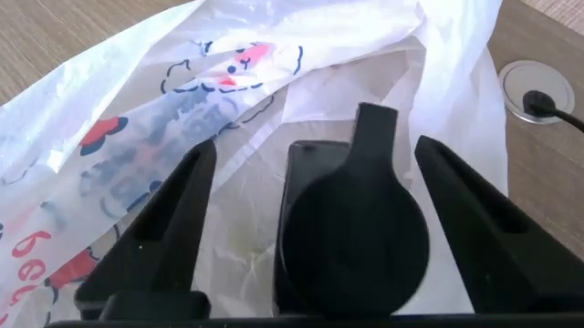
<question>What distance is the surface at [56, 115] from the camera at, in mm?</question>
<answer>Roughly 148 mm.</answer>
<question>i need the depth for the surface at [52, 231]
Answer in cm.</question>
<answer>Close to 16.9 cm.</answer>
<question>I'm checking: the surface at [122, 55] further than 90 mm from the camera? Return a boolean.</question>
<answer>true</answer>
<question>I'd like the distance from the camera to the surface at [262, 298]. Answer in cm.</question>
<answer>It's about 18.2 cm away.</answer>
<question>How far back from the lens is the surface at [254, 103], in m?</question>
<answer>I'd estimate 0.224 m.</answer>
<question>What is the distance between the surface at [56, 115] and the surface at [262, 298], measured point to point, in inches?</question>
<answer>I'd say 6.0 in.</answer>
